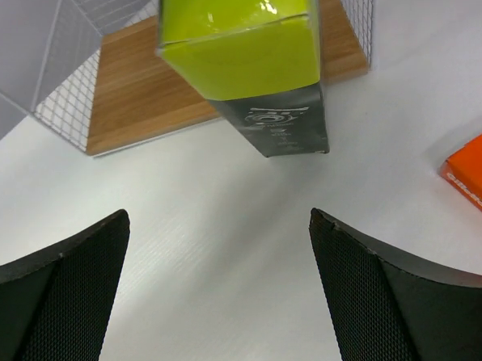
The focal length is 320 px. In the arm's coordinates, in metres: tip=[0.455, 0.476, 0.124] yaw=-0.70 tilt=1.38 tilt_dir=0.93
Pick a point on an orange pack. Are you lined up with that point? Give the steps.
Orange pack: at (461, 170)
Spot straight below the gripper: (263, 269)
Gap right in the picture: about 0.137 m
Gap up in the picture: about 0.045 m
Picture right, in the arm's axes = (cos(yaw), sin(yaw)) = (cos(-0.70), sin(-0.70)) = (0.765, -0.644)
Picture up, in the arm's axes = (-sin(yaw), cos(yaw)) = (0.644, 0.765)
Move = gap right * picture right + gap up * picture up = 0.137 * (0.765, -0.644) + 0.045 * (0.644, 0.765) = (0.134, -0.054) m
Target = tip + move = (0.455, 0.476) + (0.134, -0.054) = (0.589, 0.422) m
Length of the move = sqrt(0.134^2 + (-0.054)^2) = 0.144 m
Lined up (within 0.02 m)? 0.144 >= 0.02, so no
